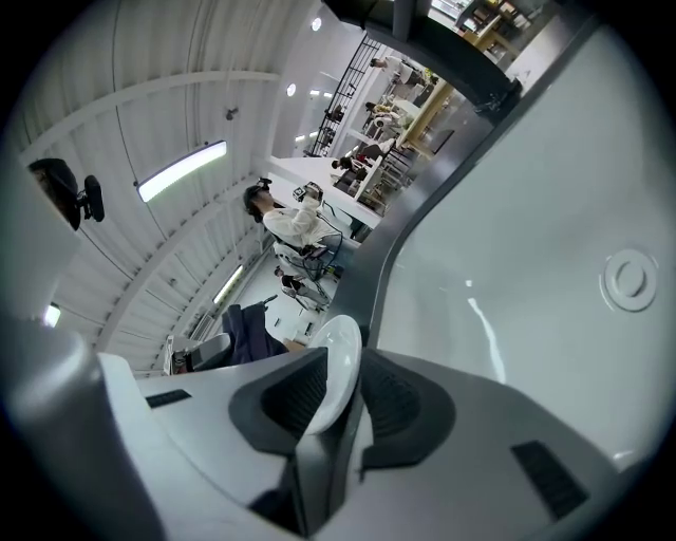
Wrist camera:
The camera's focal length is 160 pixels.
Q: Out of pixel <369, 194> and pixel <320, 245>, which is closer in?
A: pixel <320, 245>
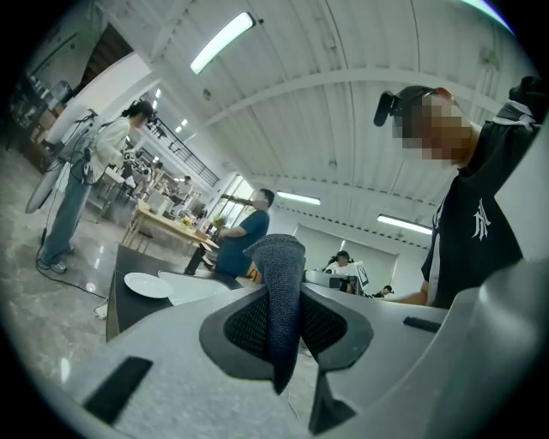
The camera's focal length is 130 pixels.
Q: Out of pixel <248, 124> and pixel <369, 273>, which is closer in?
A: pixel <248, 124>
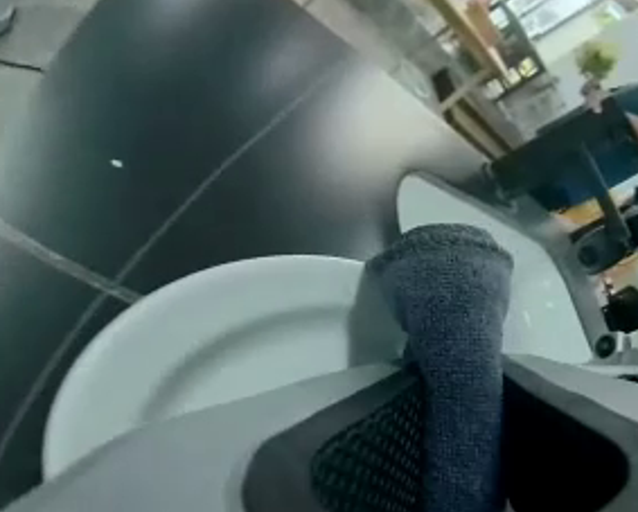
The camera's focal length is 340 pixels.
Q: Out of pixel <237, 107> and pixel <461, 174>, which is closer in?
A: pixel <237, 107>
